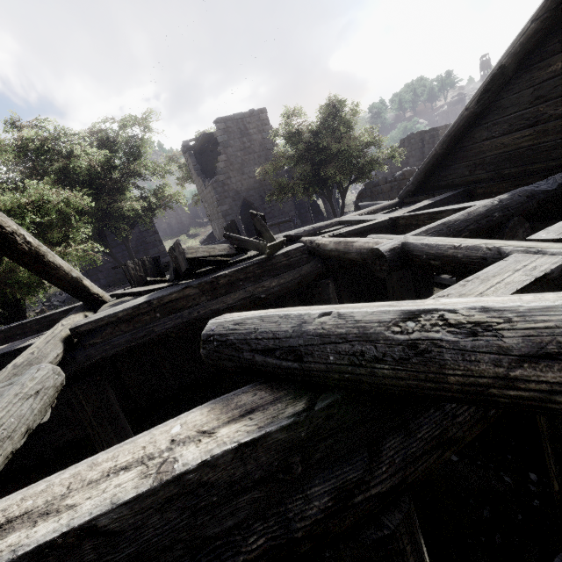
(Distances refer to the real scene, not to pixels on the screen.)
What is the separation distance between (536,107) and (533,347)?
711 cm

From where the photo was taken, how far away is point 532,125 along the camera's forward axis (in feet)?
18.4

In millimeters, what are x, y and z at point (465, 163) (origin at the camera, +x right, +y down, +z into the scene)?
(4630, -2937, 7039)

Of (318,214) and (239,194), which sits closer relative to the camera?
(239,194)

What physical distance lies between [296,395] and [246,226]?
1060 inches

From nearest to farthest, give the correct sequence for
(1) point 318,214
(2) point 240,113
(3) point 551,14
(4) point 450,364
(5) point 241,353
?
(4) point 450,364 < (5) point 241,353 < (3) point 551,14 < (2) point 240,113 < (1) point 318,214

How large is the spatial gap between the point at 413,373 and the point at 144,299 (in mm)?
4784

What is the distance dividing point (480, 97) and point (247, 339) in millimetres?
7592

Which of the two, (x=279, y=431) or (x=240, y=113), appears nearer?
(x=279, y=431)

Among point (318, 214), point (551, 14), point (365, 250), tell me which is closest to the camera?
point (365, 250)

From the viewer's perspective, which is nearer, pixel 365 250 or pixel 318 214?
pixel 365 250

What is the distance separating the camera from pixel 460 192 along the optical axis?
6.93m

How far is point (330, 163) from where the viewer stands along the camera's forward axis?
48.3 ft

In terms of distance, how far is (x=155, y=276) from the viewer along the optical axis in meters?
6.31

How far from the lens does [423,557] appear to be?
1.80 m

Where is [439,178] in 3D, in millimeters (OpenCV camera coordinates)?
(4418, -2851, 7832)

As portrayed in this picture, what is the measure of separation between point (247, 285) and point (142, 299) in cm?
184

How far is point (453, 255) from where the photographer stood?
118 inches

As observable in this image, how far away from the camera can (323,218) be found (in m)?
29.2

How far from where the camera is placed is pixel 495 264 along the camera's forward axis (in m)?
2.33

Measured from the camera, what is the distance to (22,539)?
1095 millimetres

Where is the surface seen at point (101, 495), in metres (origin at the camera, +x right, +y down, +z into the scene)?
(-0.77, 0.92, 1.20)

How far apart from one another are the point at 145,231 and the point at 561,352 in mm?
21099
